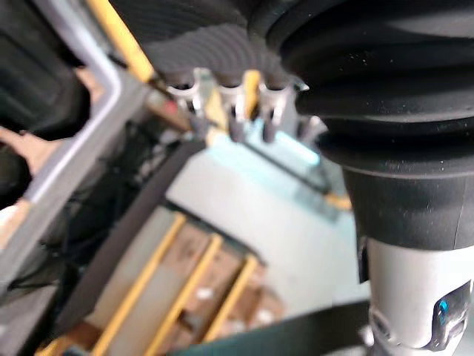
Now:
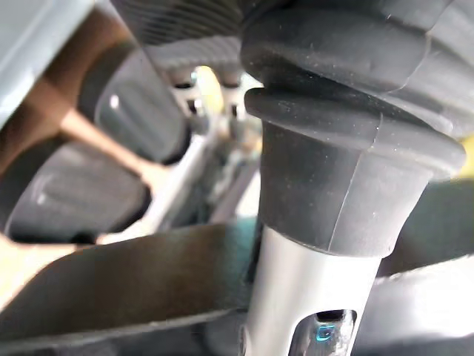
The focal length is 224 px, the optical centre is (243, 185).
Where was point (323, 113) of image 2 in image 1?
on the gripper
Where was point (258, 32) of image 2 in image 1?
on the gripper
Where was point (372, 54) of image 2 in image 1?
moved
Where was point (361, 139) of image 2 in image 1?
moved
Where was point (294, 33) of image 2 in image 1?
on the gripper
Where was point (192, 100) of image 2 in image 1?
on the gripper
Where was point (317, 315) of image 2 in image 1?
on the gripper
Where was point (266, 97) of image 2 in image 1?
on the gripper
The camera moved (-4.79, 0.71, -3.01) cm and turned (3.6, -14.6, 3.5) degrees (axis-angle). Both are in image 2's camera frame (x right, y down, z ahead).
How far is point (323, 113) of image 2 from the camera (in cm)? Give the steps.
Same point in image 1: it moves with the camera, so can't triangulate
Estimated depth ≈ 5.6 cm
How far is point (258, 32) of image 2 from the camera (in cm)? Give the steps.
Same point in image 1: it moves with the camera, so can't triangulate
Estimated depth ≈ 6.2 cm
